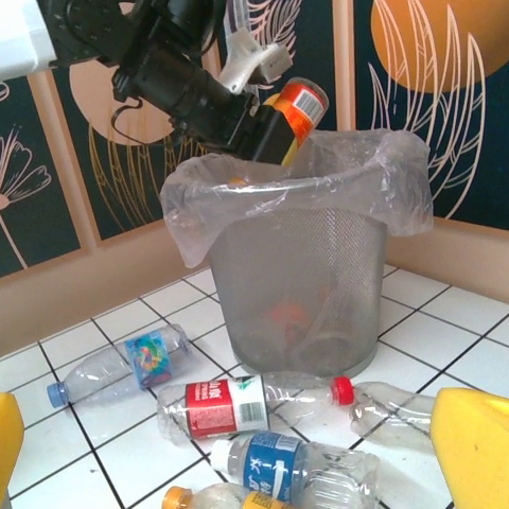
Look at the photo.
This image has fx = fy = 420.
Length of the blue-labelled bottle seen at 144,361?
Answer:
0.198 m
